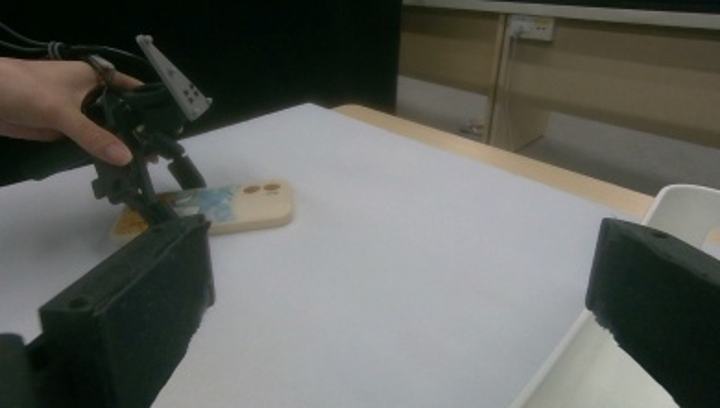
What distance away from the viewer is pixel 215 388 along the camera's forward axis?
0.779ft

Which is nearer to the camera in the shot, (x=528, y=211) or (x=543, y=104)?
(x=528, y=211)

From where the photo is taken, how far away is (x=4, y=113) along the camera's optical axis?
0.28 meters

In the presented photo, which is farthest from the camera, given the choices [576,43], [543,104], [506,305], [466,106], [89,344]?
[466,106]

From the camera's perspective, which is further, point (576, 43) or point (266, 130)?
point (576, 43)

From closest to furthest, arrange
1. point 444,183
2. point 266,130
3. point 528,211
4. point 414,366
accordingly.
point 414,366, point 528,211, point 444,183, point 266,130

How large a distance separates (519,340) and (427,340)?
60mm

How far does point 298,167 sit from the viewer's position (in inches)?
19.46

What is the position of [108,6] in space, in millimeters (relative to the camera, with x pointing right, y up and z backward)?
(-479, 376, -756)

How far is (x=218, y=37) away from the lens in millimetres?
988

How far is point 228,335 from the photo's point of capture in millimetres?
272

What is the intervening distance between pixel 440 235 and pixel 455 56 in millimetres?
1699

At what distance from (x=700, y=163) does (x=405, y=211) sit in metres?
1.98

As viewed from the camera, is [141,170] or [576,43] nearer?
[141,170]

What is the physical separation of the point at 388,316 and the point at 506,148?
1836 millimetres

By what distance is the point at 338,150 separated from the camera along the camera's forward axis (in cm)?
53.4

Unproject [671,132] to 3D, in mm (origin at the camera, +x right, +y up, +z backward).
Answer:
(1086, 252, -1381)

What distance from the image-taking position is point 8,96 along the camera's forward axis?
278 mm

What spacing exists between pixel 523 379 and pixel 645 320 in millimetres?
186

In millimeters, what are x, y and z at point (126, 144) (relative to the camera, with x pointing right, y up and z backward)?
(-190, 48, -325)

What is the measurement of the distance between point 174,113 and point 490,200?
311mm

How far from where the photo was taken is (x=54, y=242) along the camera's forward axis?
1.210ft

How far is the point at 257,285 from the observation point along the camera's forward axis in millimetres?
315
